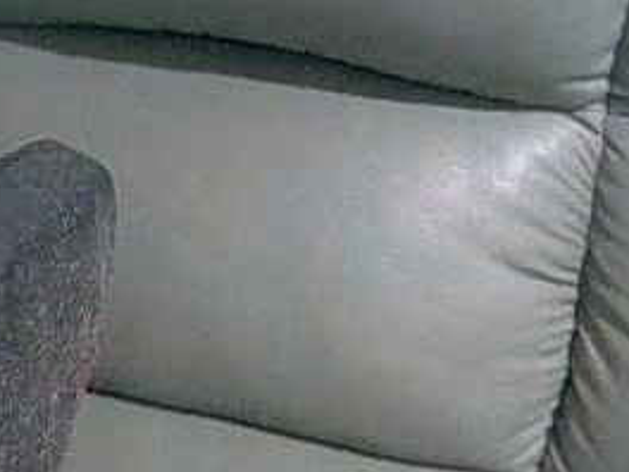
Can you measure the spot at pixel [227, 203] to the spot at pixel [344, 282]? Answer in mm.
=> I'd say 91 mm.
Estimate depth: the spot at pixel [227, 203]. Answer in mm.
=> Depth: 633 mm.
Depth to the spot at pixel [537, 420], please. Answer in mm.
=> Estimated at 663 mm.
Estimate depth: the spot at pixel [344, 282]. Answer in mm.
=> Somewhere near 631 mm.
